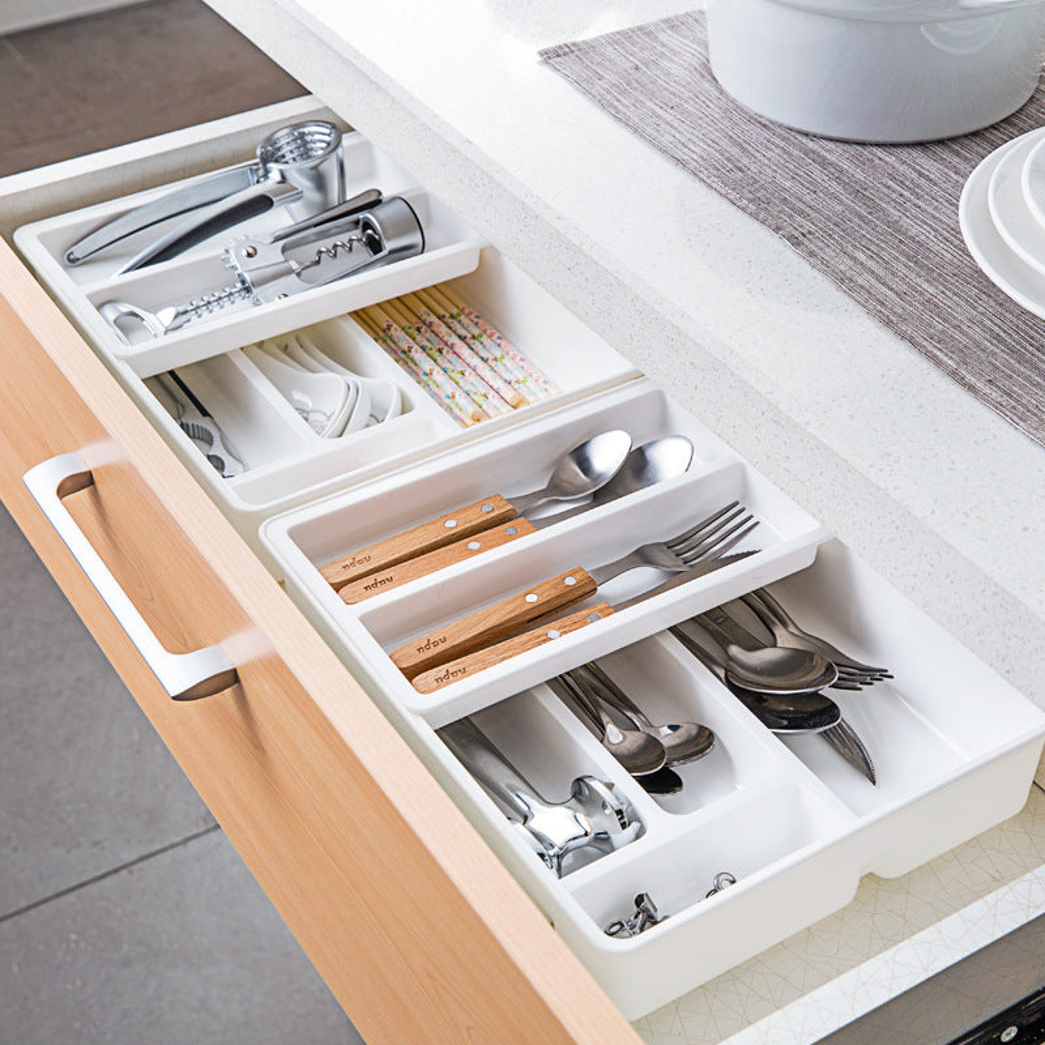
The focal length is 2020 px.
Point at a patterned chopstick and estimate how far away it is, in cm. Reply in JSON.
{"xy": [447, 361], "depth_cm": 123.7}
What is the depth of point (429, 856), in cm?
85.4
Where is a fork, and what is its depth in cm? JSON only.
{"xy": [571, 591], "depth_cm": 103.3}
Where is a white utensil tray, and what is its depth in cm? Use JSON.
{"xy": [323, 318], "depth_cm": 119.3}
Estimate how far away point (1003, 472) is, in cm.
85.0
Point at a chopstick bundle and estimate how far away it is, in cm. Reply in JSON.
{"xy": [455, 354], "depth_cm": 124.4}
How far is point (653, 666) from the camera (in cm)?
104.8
